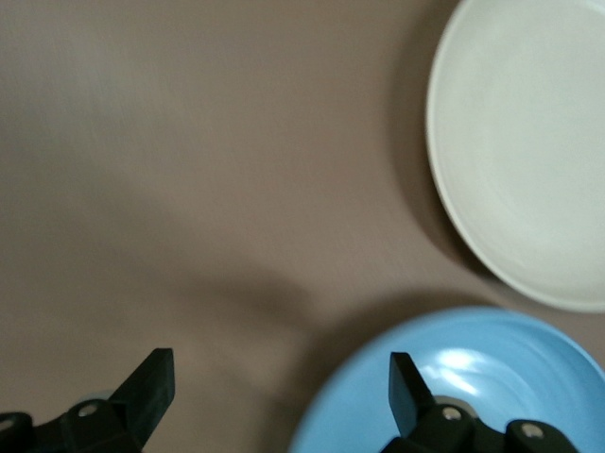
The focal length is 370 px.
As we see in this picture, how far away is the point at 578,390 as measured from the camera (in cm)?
21.0

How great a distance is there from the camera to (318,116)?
0.198 m

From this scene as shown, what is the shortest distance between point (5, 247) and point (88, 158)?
5.8 cm

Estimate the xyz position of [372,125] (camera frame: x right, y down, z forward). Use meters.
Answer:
(0.037, -0.059, 0.203)

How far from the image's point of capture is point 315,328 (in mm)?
202

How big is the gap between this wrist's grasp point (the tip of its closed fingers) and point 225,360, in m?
0.045

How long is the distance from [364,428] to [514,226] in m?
0.146

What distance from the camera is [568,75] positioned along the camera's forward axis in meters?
0.217

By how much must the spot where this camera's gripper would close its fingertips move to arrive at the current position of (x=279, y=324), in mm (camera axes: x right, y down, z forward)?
(-4, -11, 34)

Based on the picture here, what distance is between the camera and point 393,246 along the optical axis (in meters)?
0.208

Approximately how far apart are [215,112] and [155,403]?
0.137m

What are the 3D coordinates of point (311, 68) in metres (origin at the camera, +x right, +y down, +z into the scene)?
(0.003, -0.087, 0.196)

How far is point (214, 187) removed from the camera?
0.190 m

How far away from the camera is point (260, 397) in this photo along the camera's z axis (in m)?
0.199

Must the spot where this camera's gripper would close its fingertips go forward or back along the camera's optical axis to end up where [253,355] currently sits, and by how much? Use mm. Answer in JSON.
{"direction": "forward", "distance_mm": 33}

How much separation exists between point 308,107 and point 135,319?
5.64 inches

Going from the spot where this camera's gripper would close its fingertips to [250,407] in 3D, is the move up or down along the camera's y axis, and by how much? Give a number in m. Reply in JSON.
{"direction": "down", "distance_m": 0.034}

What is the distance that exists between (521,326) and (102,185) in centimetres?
23.2

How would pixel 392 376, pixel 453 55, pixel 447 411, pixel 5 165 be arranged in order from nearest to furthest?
pixel 447 411 → pixel 392 376 → pixel 5 165 → pixel 453 55

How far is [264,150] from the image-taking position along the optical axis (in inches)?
7.63

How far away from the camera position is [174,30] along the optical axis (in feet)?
0.603

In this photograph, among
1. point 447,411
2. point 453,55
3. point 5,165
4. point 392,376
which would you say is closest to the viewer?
point 447,411

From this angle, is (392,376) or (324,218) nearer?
(392,376)

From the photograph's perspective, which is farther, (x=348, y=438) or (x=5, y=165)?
(x=348, y=438)

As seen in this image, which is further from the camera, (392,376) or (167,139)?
(167,139)

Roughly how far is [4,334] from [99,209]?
0.247 ft

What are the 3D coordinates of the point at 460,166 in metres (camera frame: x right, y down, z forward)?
(0.088, -0.036, 0.206)
